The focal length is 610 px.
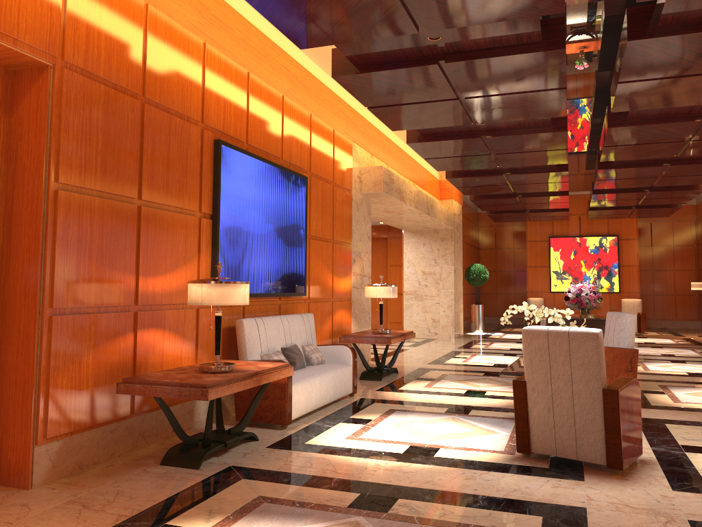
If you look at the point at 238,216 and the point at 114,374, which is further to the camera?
the point at 238,216

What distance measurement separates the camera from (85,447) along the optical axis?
161 inches

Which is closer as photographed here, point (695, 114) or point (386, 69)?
point (386, 69)

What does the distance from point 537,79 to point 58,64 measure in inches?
169

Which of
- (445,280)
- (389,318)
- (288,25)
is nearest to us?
(288,25)

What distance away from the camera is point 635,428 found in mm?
4236

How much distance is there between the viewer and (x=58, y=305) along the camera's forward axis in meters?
3.86

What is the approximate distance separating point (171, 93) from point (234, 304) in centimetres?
189

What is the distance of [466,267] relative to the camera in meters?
19.1

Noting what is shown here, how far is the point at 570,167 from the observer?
14610 millimetres

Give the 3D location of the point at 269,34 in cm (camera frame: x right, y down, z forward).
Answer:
(-92, -228, 679)

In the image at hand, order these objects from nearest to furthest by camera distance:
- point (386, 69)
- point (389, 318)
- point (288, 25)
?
point (288, 25)
point (386, 69)
point (389, 318)

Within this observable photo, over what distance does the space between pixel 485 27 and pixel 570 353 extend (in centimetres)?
270

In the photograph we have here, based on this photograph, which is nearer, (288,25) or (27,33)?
(27,33)

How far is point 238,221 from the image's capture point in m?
5.88

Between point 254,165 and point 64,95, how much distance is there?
2432mm

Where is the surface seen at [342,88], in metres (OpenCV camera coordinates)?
(-0.13, -2.22, 8.97)

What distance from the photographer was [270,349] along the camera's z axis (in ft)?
19.3

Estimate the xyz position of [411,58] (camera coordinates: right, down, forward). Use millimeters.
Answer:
(567, -1685, 5677)

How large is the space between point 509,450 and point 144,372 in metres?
2.83

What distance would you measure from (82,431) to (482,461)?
109 inches

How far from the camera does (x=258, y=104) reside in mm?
6409

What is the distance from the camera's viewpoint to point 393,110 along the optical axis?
705 cm
